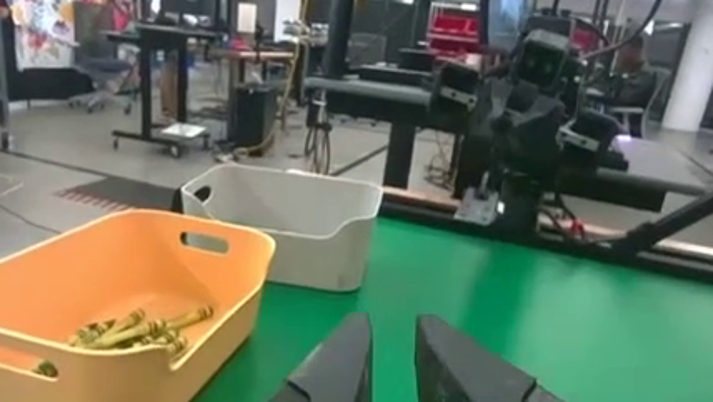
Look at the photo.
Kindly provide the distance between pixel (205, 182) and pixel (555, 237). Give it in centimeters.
Approximately 45.9 cm

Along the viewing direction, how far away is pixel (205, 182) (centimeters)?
Approximately 59.8 cm

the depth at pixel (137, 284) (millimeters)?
Approximately 456 mm

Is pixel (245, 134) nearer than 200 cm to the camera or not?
No

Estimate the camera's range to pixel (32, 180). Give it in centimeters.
Approximately 332.9 cm

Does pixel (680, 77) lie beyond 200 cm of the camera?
Yes

